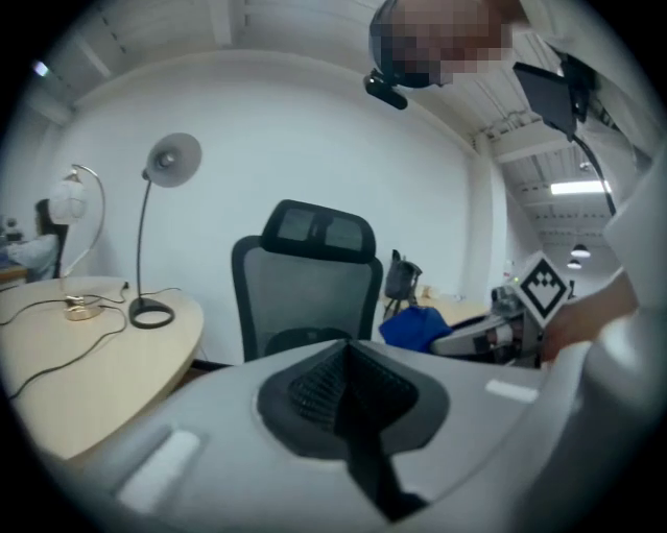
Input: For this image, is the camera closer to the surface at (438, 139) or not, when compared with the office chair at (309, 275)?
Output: no
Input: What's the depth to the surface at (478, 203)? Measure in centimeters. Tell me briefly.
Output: The camera is separated from the surface at (478, 203) by 133 centimeters.
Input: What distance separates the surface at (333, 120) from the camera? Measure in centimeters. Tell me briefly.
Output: The depth of the surface at (333, 120) is 84 centimeters.
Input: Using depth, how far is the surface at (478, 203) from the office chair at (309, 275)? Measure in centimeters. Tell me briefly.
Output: The straight-line distance between the surface at (478, 203) and the office chair at (309, 275) is 206 centimeters.
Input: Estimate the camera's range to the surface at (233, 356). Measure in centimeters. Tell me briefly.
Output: Seen from the camera, the surface at (233, 356) lies at a depth of 84 centimeters.
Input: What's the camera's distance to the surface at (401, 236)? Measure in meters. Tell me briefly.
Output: Along the camera's viewing axis, the surface at (401, 236) is 1.06 meters out.
